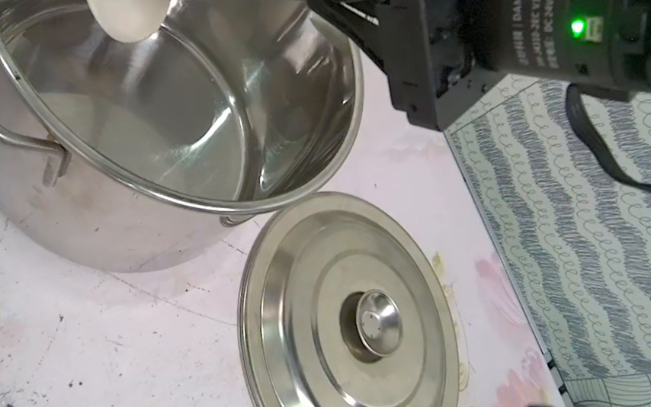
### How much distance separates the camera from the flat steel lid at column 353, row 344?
The z-distance from the camera to the flat steel lid at column 353, row 344 is 50 cm.

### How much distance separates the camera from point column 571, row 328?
The z-distance from the camera to point column 571, row 328 is 75 cm.

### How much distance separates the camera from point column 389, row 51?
The z-distance from the camera to point column 389, row 51 is 18 cm.

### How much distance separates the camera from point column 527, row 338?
The z-distance from the camera to point column 527, row 338 is 69 cm.

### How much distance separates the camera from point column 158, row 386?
The z-distance from the camera to point column 158, row 386 is 39 cm.

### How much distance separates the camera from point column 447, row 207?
The z-distance from the camera to point column 447, row 207 is 68 cm.

